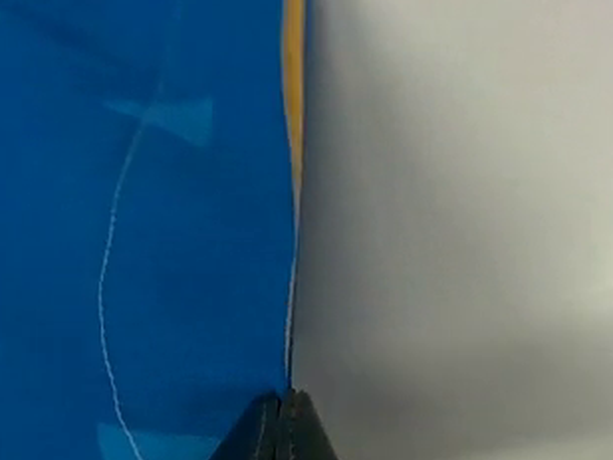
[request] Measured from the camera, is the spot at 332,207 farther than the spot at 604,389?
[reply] yes
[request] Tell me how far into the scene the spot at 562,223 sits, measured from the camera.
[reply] 25 centimeters
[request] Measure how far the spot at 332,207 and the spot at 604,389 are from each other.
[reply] 11 centimeters
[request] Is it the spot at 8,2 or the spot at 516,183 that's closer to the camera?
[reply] the spot at 516,183
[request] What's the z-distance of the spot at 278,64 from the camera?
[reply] 28 centimeters
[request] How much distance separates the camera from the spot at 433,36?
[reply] 28 centimeters
